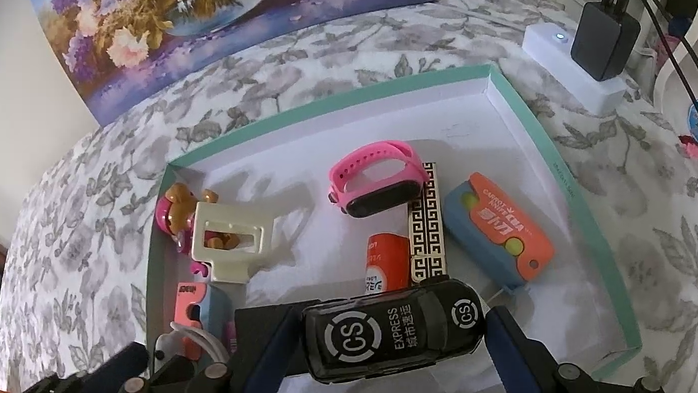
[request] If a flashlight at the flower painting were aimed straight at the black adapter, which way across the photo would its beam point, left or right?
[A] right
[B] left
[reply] A
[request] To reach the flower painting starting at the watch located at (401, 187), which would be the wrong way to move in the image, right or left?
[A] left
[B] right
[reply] B
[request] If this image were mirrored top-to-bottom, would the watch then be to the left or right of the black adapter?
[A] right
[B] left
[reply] B
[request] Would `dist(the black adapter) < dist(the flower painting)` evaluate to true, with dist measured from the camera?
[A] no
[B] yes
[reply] B
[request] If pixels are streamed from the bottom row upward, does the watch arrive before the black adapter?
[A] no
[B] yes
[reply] B
